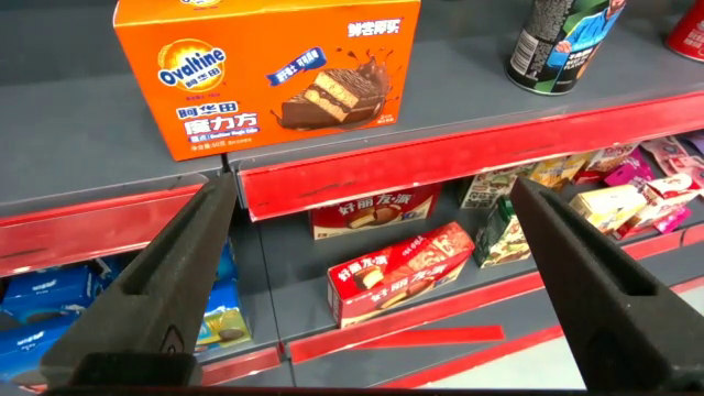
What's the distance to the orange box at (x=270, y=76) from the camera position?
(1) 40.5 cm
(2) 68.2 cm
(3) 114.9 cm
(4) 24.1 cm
(4)
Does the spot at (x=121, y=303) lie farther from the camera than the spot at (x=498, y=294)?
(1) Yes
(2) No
(2)
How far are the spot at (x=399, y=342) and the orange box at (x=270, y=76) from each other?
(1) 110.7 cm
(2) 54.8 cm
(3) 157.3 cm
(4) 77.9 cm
(4)
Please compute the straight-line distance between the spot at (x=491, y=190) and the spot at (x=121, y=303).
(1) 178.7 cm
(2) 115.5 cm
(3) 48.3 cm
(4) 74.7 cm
(4)
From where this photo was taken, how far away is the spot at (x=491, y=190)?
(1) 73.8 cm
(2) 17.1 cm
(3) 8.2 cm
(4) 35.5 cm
(1)
